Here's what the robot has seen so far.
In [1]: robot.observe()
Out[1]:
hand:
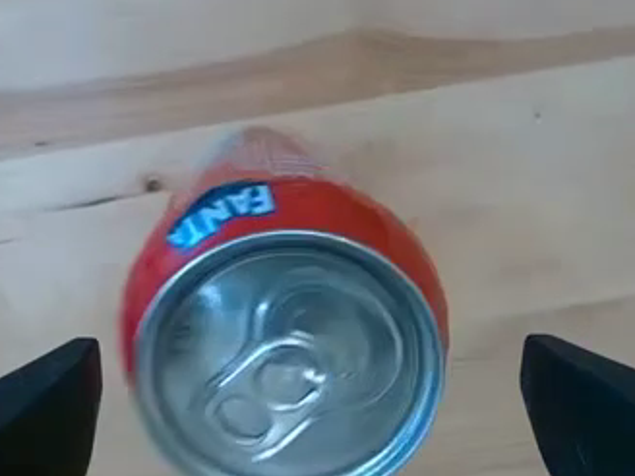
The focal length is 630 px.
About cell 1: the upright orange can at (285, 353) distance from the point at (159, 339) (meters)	0.022
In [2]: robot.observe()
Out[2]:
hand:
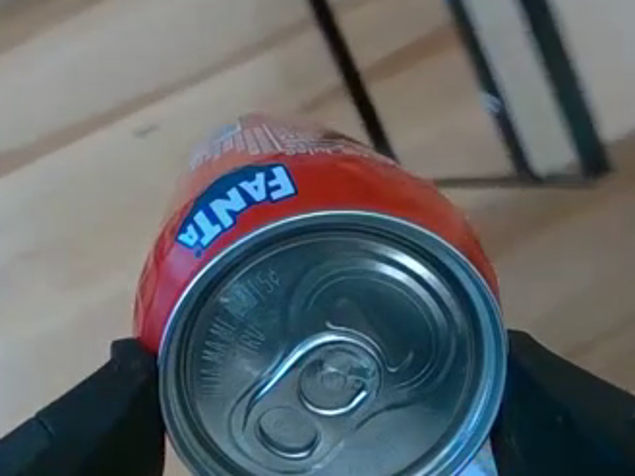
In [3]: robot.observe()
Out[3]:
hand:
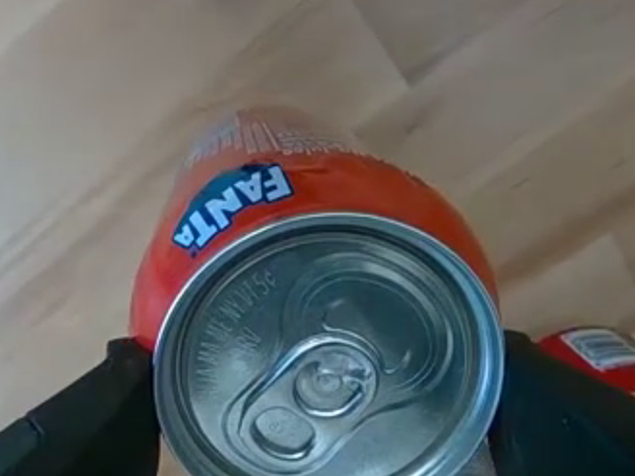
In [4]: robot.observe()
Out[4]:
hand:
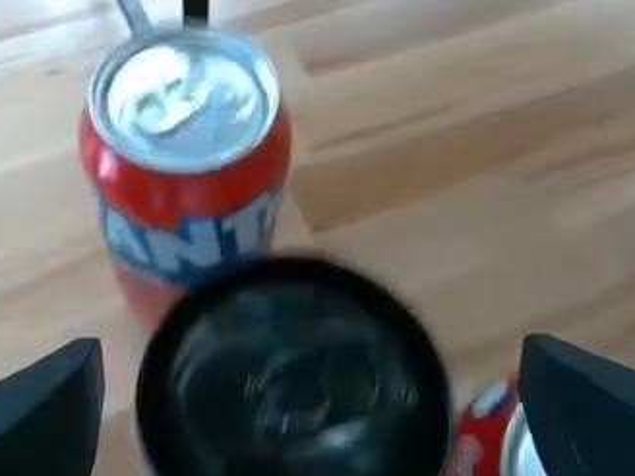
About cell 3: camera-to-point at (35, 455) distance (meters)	0.063
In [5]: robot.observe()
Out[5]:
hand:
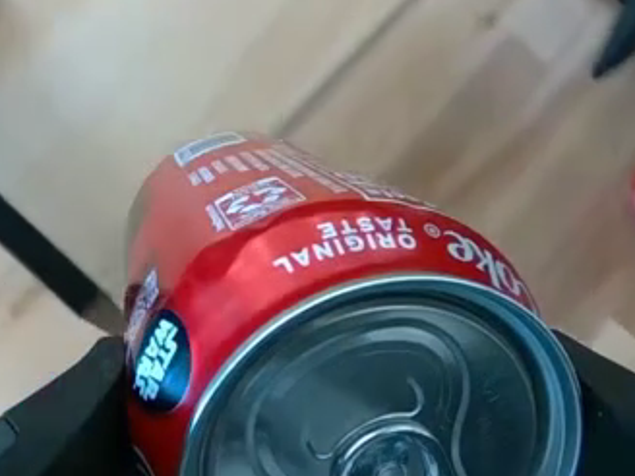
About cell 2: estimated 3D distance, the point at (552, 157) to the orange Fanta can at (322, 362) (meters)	0.185
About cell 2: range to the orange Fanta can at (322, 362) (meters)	0.093
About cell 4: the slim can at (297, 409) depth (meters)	0.106
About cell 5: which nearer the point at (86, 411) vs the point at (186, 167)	point at (86, 411)
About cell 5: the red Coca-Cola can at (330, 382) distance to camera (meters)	0.077
